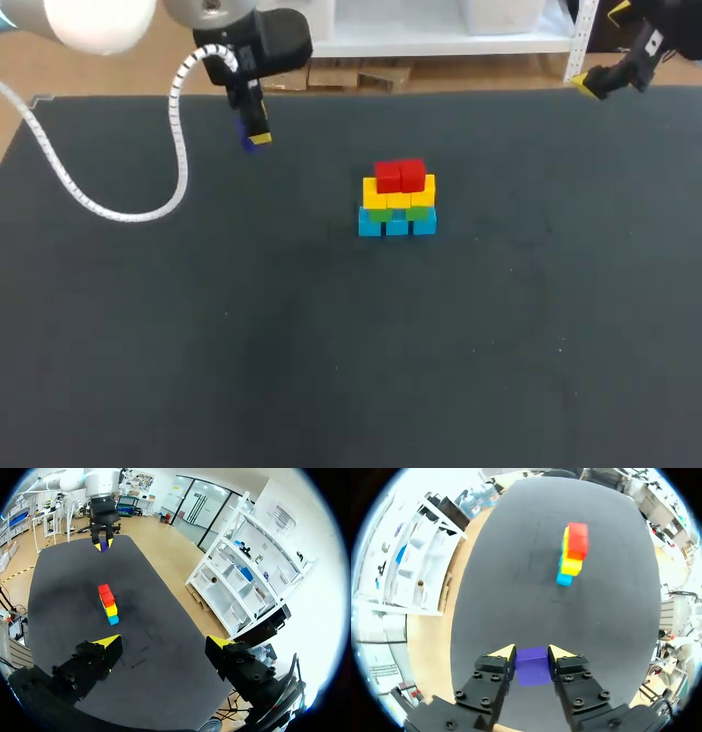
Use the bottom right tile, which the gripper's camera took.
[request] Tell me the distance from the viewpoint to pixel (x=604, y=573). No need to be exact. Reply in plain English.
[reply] From the viewpoint of this photo, pixel (x=604, y=573) is 10 in away.
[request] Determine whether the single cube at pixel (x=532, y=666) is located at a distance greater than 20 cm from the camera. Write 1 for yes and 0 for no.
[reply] 0
